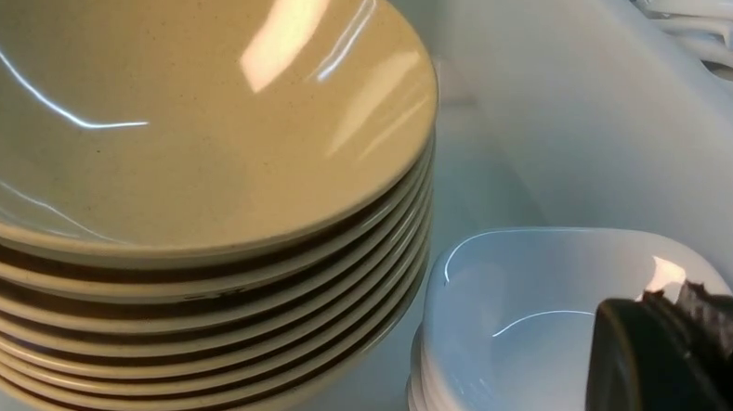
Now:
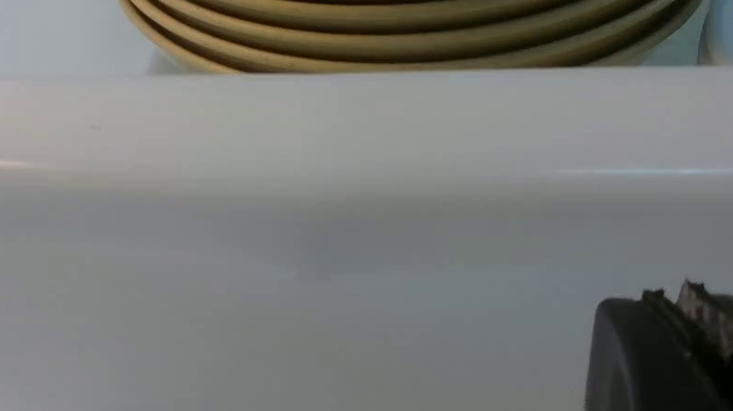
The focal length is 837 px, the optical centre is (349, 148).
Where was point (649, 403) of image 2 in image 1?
on the gripper
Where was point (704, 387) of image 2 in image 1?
on the gripper
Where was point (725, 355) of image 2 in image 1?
on the gripper
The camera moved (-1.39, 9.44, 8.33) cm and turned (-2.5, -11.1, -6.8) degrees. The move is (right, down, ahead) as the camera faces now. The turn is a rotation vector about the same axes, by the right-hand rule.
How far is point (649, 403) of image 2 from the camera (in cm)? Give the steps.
Same point in image 1: it moves with the camera, so can't triangulate
Depth: about 9.0 cm
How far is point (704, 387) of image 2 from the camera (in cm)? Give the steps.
Same point in image 1: it moves with the camera, so can't triangulate
Depth: about 9.1 cm
